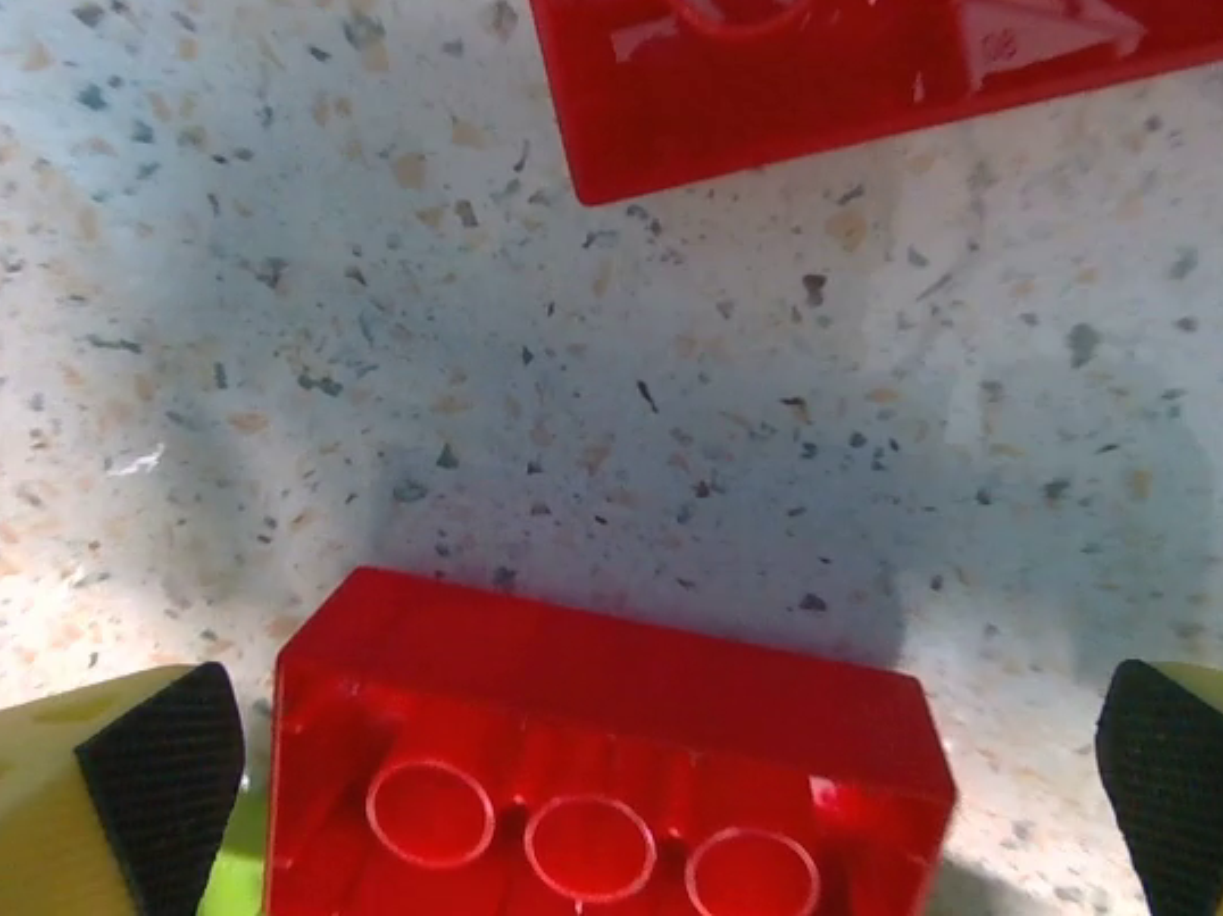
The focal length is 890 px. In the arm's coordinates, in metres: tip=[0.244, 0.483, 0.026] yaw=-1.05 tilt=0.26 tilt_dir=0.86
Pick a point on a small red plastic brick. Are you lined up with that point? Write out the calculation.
Small red plastic brick: pixel (494, 755)
Where the gripper would land: (669, 710)
Gap right in the picture ~ -0.017 m
Gap up in the picture ~ -0.002 m
Picture right, in the arm's axes = (cos(yaw), sin(yaw)) = (cos(-1.05), sin(-1.05)) = (0.498, -0.867)
Picture up, in the arm's axes = (-sin(yaw), cos(yaw)) = (0.867, 0.498)
Move = gap right * picture right + gap up * picture up = -0.017 * (0.498, -0.867) + (-0.002) * (0.867, 0.498) = (-0.010, 0.014) m
New position = tip + move = (0.244, 0.483) + (-0.010, 0.014) = (0.234, 0.497) m
Distance to move = sqrt((-0.010)**2 + 0.014**2) = 0.017 m
Lined up (within 0.02 m)? 0.017 < 0.02, so yes
